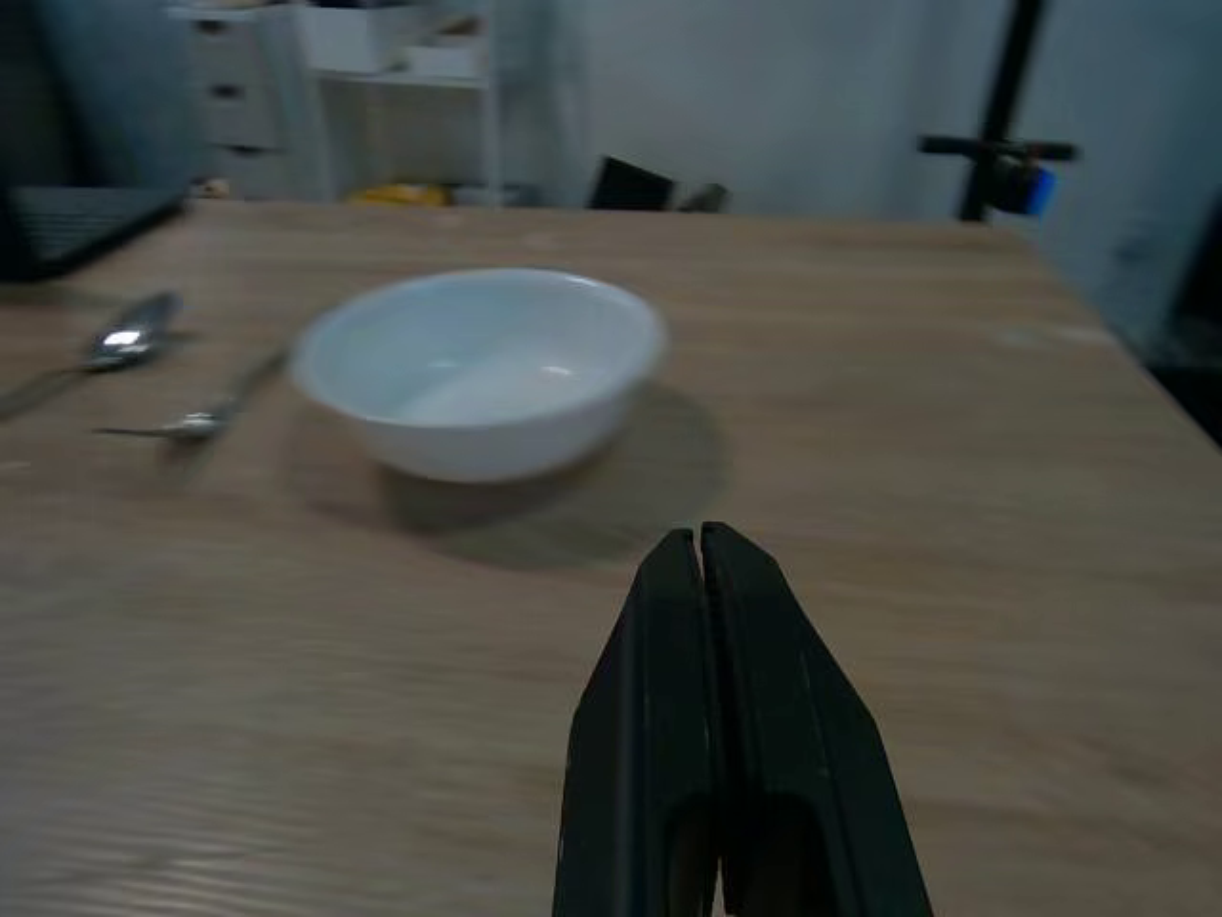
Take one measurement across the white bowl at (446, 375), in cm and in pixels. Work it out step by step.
Real size ≈ 13.7 cm
Edge pixels: (294, 375), (648, 375)
Size in pixels = 648 − 294 = 354 px
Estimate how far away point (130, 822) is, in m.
0.204
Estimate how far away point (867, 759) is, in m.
0.068
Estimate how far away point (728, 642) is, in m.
0.079
